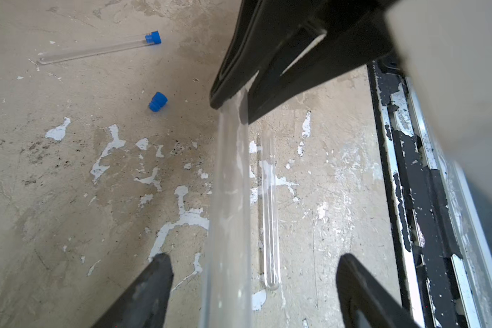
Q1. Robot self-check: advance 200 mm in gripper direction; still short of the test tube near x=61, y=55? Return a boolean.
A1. true

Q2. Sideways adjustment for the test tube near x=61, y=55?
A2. 274 mm left, approximately.

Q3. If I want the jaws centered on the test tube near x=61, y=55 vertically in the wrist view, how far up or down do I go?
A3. Should be 25 mm up.

